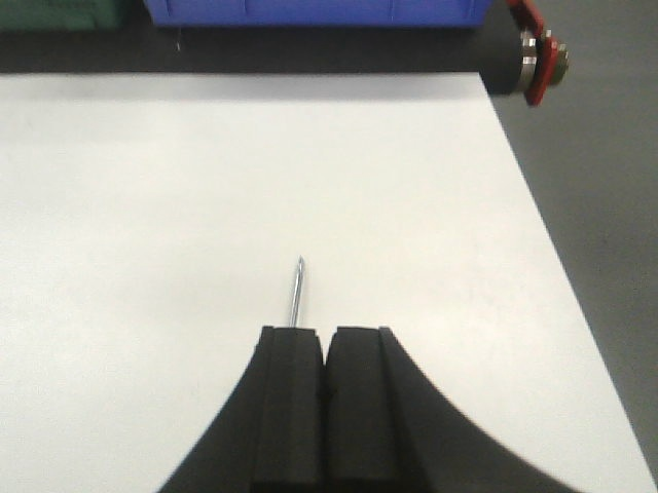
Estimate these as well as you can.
Q1. Which one is more in the foreground, the spot at (x=524, y=53) or the spot at (x=28, y=190)? Reply in plain English.
A1. That would be the spot at (x=28, y=190).

Q2. Where in the image can you see a thin metal screwdriver shaft?
A2. (x=297, y=294)

Q3. Is the spot at (x=89, y=15) less than 100 cm from the camera? Answer yes or no.
A3. yes

